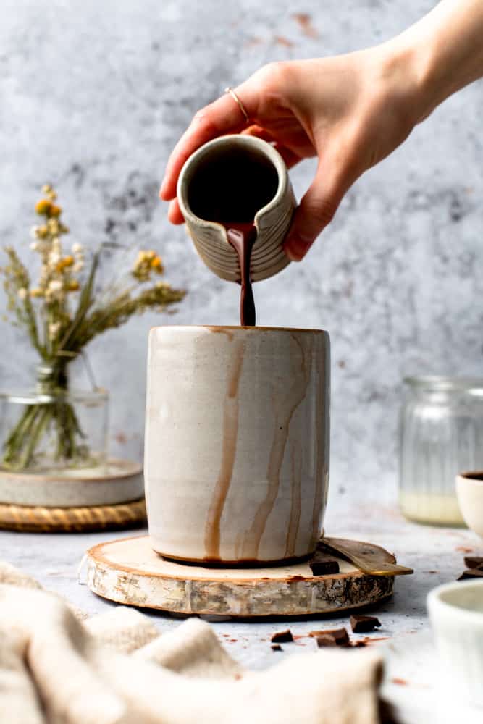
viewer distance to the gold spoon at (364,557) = 69.1 cm
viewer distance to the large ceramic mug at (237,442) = 66.6 cm
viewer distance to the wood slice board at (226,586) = 63.9 cm
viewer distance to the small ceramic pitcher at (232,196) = 78.0 cm
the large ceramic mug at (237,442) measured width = 8.7 cm
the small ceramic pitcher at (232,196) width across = 6.1 cm
